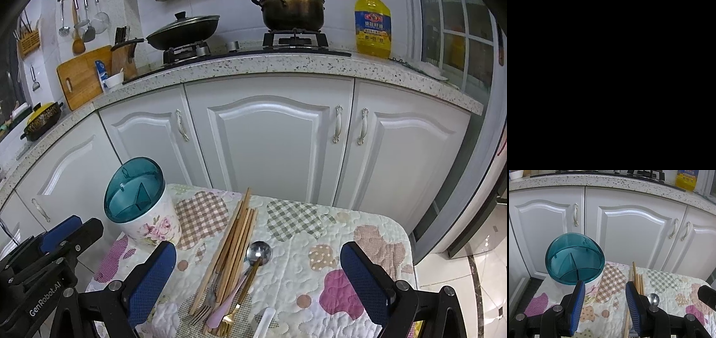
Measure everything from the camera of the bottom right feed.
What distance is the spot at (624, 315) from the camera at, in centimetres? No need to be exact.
28 cm
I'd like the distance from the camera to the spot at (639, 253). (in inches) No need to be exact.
25 in
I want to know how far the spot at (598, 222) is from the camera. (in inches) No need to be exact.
22 in
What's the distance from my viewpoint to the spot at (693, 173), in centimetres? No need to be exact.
66 cm
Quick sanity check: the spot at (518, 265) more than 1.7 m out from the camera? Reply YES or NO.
NO
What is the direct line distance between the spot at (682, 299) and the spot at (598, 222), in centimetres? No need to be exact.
45 cm
